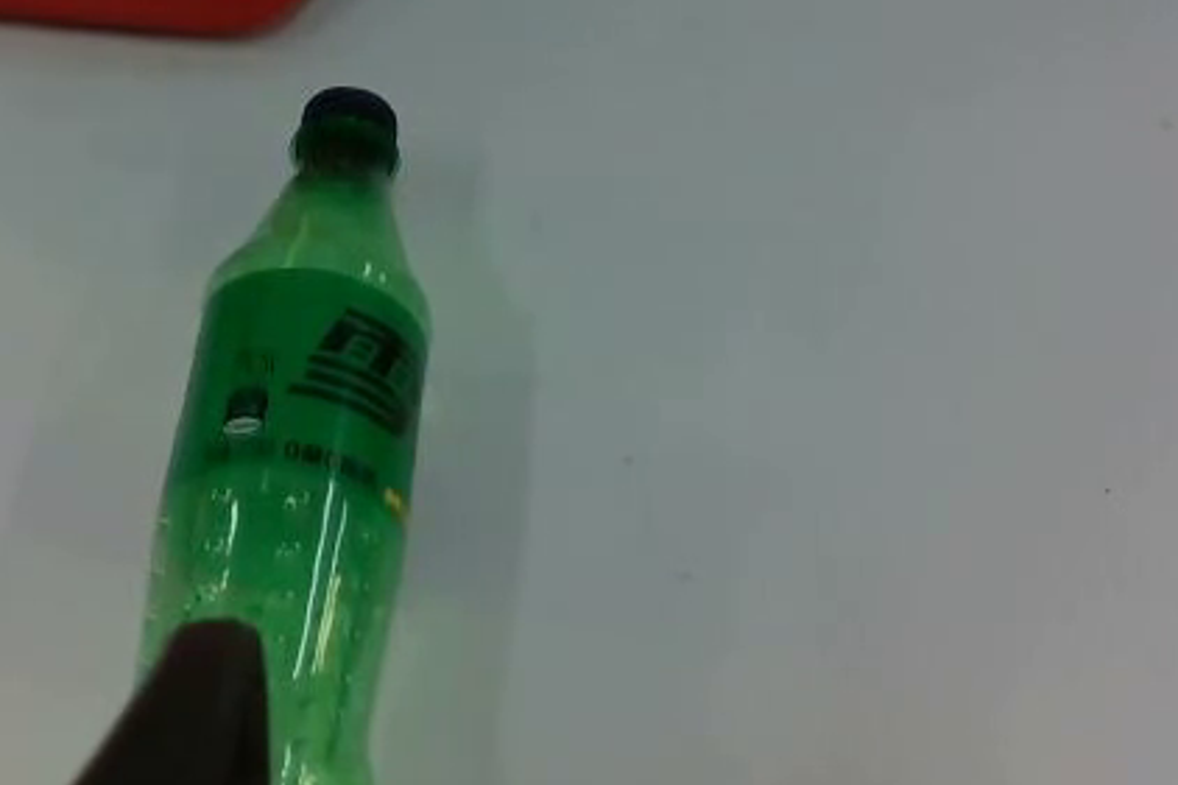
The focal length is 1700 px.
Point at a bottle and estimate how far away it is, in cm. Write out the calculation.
Pixel: (280, 534)
Edges: (169, 474), (408, 499)
Size in pixels = sqrt((408 - 169)^2 + (499 - 474)^2) = 240 px
Physical size: about 5.7 cm
Distance from the camera = focal length * physical size / size in pixels = 1700 * 5.7 / 240 = 40.4 cm
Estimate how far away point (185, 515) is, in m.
0.393
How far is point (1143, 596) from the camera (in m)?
0.432
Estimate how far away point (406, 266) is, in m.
0.475
